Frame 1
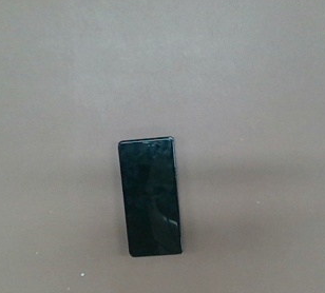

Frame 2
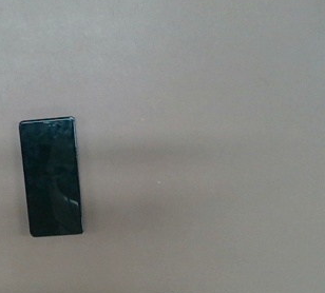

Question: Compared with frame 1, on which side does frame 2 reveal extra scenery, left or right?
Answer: right

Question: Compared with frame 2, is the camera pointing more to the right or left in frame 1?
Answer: left

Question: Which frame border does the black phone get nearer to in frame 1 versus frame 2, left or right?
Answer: right

